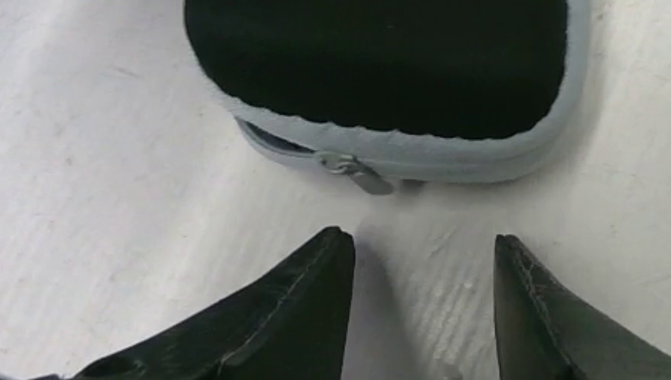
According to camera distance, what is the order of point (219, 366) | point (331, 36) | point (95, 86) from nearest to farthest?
1. point (219, 366)
2. point (331, 36)
3. point (95, 86)

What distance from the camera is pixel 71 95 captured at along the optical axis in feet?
0.646

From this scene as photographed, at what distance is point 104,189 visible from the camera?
7.31 inches

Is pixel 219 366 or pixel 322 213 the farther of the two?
pixel 322 213

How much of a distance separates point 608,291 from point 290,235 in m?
0.077

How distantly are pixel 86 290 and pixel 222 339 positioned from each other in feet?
0.338

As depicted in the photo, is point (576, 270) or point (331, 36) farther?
point (576, 270)

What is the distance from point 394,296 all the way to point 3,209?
0.110 metres

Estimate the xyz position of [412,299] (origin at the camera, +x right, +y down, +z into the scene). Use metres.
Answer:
(0.018, 0.025, 0.154)

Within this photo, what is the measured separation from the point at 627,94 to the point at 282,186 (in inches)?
3.46

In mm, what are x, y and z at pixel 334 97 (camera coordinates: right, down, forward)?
(0, -17, 122)

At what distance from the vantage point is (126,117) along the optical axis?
19.0cm

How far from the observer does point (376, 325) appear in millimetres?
155

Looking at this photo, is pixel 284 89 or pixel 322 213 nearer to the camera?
pixel 284 89

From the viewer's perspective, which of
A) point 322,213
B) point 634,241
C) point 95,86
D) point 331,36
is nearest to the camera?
point 331,36

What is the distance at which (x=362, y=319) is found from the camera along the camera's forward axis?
0.512ft

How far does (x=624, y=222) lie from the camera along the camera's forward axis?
0.143 m

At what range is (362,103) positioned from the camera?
4.77 inches

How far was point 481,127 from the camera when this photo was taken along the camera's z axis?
0.390 feet

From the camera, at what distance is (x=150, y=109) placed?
188 mm

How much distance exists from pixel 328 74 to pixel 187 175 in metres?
0.073

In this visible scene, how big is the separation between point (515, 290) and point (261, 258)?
79mm

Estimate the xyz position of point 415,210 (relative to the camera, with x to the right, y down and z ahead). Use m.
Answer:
(0.020, 0.005, 0.159)
